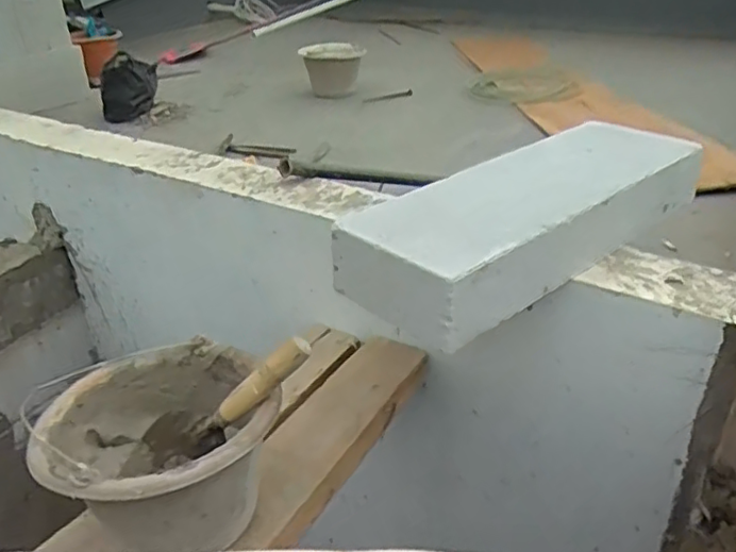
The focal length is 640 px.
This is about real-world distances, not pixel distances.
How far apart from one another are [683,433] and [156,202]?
96.0 centimetres

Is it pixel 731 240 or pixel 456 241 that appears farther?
pixel 731 240

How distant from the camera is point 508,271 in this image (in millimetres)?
721

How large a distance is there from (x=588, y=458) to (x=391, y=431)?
305 mm

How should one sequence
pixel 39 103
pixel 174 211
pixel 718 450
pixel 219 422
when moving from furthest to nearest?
pixel 39 103 → pixel 174 211 → pixel 718 450 → pixel 219 422

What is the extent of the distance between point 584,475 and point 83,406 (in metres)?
0.713

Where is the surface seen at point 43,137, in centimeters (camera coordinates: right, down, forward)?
(-67.2, -28.6, 132.4)

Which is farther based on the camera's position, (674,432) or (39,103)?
(39,103)

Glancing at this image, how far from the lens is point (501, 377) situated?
97.2 centimetres

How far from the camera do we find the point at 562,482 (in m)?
0.998

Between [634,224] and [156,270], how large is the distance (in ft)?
2.953

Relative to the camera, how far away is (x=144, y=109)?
6.908 ft

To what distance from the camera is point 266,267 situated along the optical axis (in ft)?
3.772

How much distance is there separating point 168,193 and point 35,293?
43.5 centimetres

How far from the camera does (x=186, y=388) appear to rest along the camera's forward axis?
2.561ft

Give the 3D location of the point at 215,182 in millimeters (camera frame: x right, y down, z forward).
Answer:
(-271, -166, 1139)

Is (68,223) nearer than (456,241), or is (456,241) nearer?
(456,241)

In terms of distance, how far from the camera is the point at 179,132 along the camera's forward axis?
6.763ft

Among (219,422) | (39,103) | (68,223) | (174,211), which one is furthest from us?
(39,103)

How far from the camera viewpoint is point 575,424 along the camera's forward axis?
958mm

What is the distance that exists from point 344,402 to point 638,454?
0.426m

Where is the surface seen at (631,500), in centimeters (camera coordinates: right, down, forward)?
(38.6, 32.9, 94.9)

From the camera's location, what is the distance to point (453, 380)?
1.003 meters
